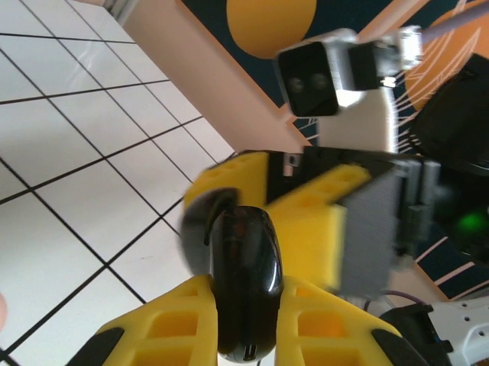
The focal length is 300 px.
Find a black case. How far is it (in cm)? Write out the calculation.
Location: (244, 267)
Opposite edges: (211, 287), (282, 280)
Span in pixels = sqrt((282 - 211)**2 + (287 - 280)**2) = 71 px
Physical span ~ 1.9 cm
Depth = focal length * physical span / span in pixels = 300 * 1.9 / 71 = 8.0 cm
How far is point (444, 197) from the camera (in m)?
0.21
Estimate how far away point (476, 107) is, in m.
0.17
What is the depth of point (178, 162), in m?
0.47
